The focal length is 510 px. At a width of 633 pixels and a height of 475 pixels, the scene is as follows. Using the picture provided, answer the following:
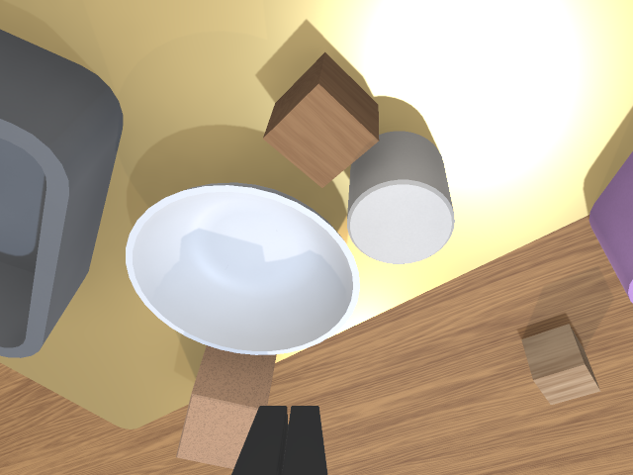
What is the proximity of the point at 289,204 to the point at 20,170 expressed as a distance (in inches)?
4.97

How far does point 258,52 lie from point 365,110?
0.150 ft

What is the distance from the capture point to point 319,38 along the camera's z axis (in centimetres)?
18.4

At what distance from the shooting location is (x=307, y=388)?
12.84 inches

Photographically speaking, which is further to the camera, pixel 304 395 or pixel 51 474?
pixel 51 474

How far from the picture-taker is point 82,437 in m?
0.390

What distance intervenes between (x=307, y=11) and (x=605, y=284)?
0.194 metres

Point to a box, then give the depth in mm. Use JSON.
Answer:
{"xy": [225, 406], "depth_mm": 256}

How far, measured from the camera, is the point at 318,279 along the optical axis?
0.249m

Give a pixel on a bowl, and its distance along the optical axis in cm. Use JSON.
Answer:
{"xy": [242, 269], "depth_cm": 25.7}

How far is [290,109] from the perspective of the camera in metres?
0.174

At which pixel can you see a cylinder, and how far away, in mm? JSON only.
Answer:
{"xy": [400, 200], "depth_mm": 180}

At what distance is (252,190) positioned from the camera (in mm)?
195

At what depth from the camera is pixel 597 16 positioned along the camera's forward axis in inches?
6.70

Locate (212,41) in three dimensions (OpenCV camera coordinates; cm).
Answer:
(-3.8, -7.2, 18.9)

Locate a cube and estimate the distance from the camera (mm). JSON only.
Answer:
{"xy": [560, 365], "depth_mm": 255}

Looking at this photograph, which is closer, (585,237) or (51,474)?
(585,237)

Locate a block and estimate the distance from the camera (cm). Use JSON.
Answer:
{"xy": [323, 122], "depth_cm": 17.4}

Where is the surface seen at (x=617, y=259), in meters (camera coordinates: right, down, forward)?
(0.120, 0.009, 0.196)

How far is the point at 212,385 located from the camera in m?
0.259

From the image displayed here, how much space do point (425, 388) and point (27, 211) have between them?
0.794 feet

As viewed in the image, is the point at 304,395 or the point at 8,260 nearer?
the point at 8,260
